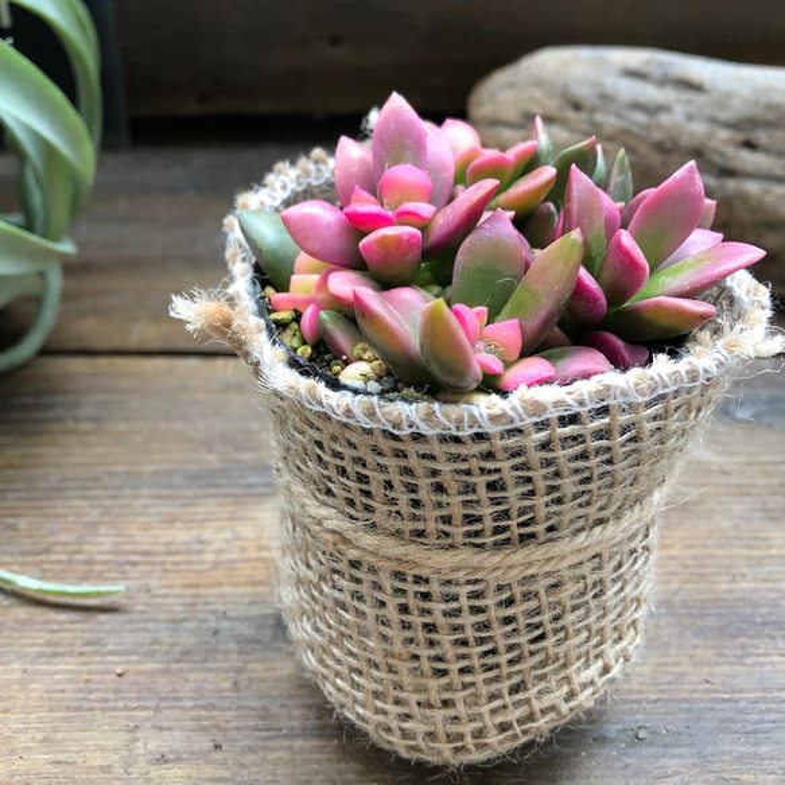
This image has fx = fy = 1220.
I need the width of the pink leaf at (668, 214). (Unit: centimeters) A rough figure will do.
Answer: Around 1 centimeter.
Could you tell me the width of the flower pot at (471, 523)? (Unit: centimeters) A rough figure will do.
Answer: Around 6 centimeters.
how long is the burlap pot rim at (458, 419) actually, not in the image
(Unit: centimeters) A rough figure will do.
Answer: Around 10 centimeters.
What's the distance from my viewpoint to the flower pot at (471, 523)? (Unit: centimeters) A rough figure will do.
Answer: Around 20 centimeters.
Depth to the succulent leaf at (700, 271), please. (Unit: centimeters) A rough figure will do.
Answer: Around 20 centimeters.
